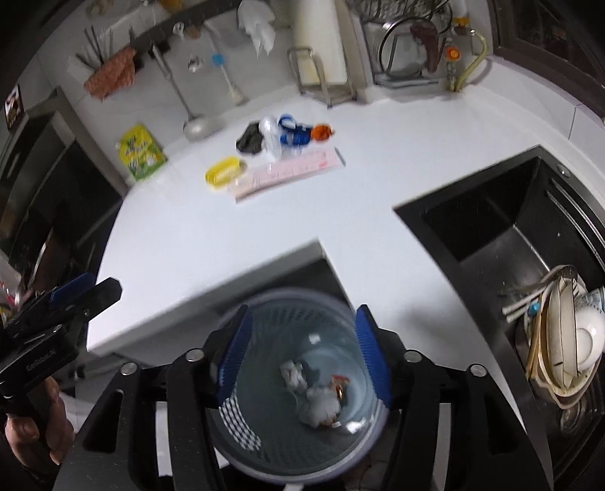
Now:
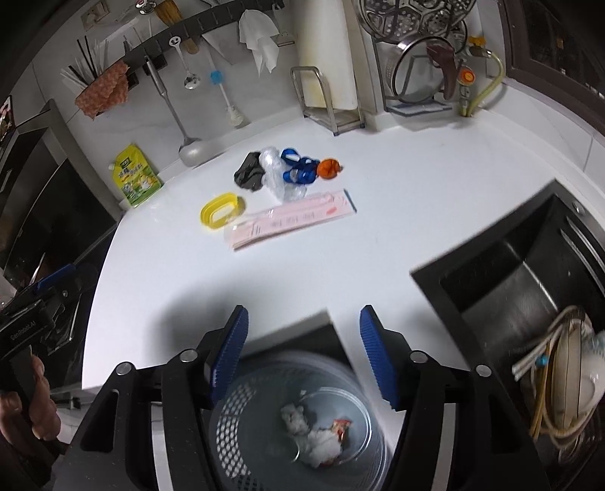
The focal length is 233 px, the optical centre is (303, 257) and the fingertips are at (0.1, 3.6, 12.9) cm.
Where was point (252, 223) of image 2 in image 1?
[252, 177]
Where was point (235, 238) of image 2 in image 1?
[237, 190]
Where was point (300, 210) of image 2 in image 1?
[295, 165]
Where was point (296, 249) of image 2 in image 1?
[292, 194]
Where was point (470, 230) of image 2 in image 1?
[450, 177]
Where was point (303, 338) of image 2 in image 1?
[298, 273]
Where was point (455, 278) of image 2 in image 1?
[437, 215]
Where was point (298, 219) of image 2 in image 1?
[293, 171]
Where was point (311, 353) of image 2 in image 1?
[306, 289]
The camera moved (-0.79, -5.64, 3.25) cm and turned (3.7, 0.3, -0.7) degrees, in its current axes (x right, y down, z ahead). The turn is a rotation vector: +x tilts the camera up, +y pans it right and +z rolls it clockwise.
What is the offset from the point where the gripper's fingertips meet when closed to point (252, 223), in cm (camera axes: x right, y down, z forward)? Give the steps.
In image 1: (252, 177)
Lens distortion: too large to triangulate
Depth ≈ 33.5 cm
Right of the camera ≈ -7.5 cm
Down from the camera ≈ -5.1 cm
Offset = (right, down, depth) - fingertips = (-7.5, -5.1, 33.5) - (0.1, 3.6, 12.9) = (-7.6, -8.7, 20.6) cm
Would closing now pinch that exact spot? no
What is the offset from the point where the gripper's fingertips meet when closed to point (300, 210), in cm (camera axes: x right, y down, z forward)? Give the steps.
In image 1: (295, 165)
Lens distortion: too large to triangulate
Depth ≈ 32.4 cm
Right of the camera ≈ -0.5 cm
Down from the camera ≈ -6.7 cm
Offset = (right, down, depth) - fingertips = (-0.5, -6.7, 32.4) - (0.1, 3.6, 12.9) = (-0.6, -10.3, 19.5) cm
Would closing now pinch that exact spot? no
